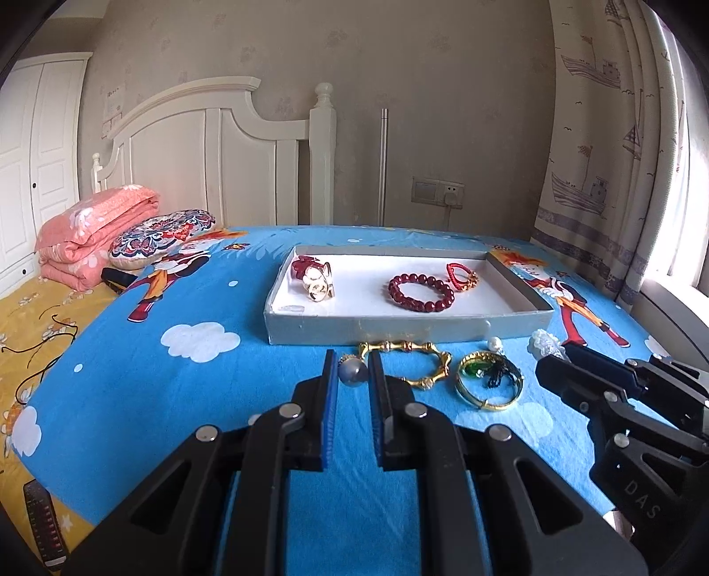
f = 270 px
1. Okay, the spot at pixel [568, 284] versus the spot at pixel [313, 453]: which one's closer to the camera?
spot at pixel [313, 453]
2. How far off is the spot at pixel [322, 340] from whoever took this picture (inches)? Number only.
9.1
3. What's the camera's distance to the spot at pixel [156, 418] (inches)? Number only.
5.7
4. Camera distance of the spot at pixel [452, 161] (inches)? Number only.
30.7
